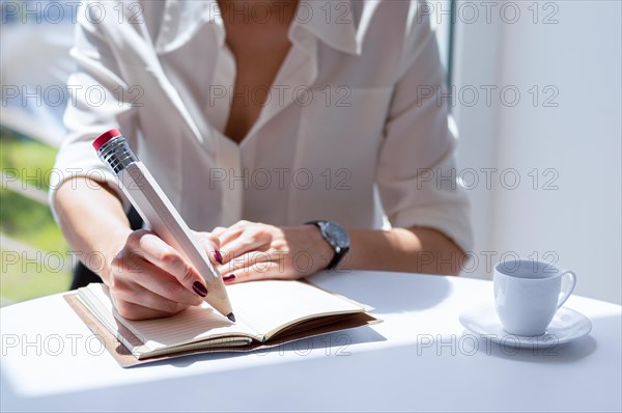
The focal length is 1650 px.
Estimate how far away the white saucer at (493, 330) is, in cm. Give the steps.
Edges: (459, 321), (592, 326)
True size: about 12.6 cm
Size in pixels = sqrt((592 - 459)^2 + (326 - 321)^2) = 133 px
Distance from the camera = focal length * true size / size in pixels = 1650 * 12.6 / 133 = 156.3 cm
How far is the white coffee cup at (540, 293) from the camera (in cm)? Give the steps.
Edges: (493, 285), (575, 285)
True size: about 7.7 cm
Size in pixels = 575 - 493 = 82 px
Distance from the camera = focal length * true size / size in pixels = 1650 * 7.7 / 82 = 154.9 cm
